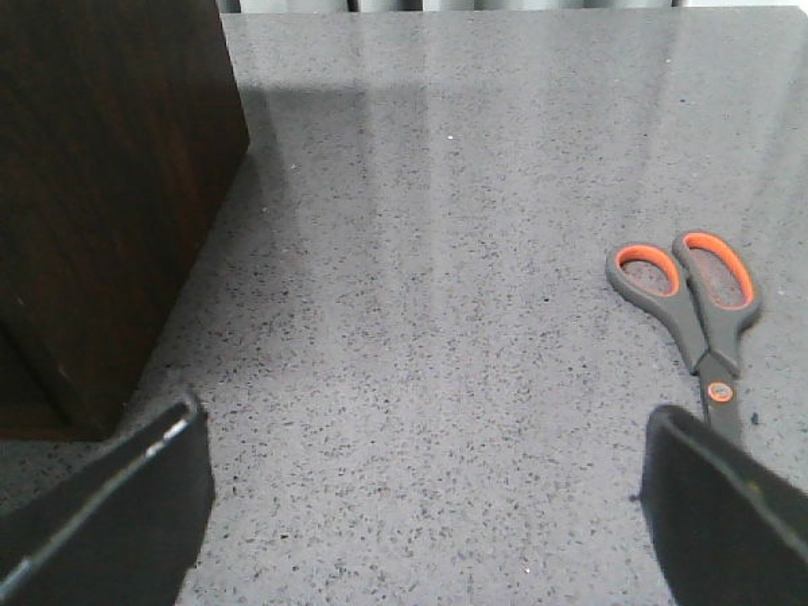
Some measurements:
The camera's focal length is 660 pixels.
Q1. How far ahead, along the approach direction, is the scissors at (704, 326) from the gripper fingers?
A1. 20.7 centimeters

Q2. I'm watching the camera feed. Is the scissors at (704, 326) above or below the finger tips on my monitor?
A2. Above

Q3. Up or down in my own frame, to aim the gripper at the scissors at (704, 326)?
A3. Down

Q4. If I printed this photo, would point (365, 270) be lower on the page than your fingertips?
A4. No

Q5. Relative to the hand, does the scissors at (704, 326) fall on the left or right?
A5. Right

